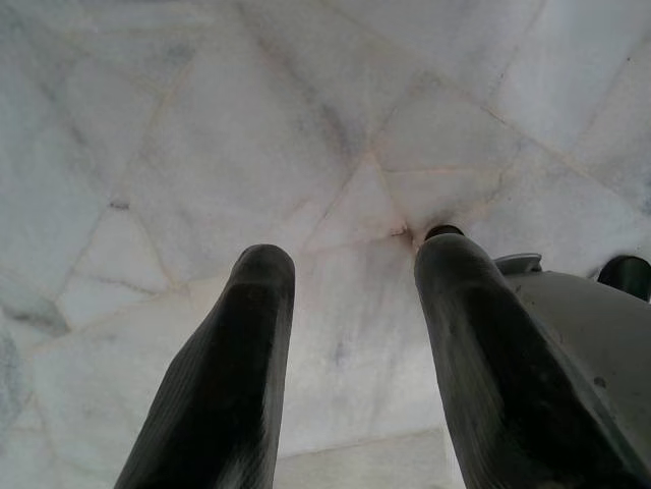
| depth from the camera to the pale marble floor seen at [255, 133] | 24.7 in. |
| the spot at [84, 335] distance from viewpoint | 27.1 in. |
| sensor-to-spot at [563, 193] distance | 23.7 in. |
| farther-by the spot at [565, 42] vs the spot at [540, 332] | 20.7 in. |
